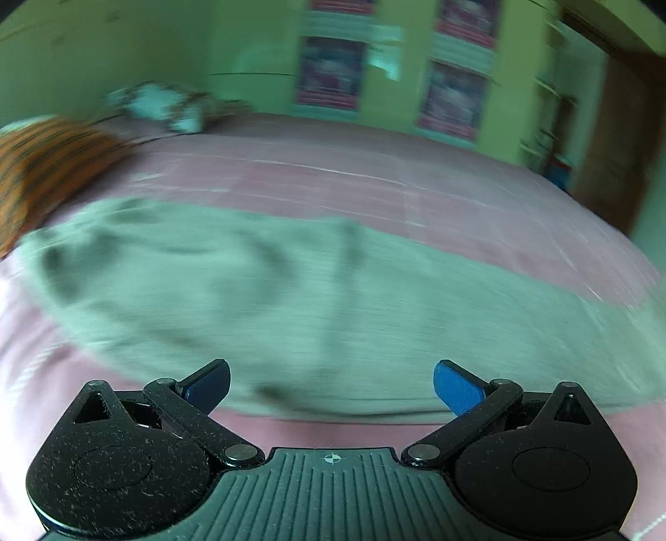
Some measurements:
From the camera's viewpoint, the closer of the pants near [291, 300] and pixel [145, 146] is the pants near [291, 300].
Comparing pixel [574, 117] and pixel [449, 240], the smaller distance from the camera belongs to pixel [449, 240].
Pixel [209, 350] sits 8 in from the camera.
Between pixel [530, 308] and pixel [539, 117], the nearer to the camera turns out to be pixel [530, 308].
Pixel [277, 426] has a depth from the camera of 7 in.
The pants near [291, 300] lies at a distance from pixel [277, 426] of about 5 in.
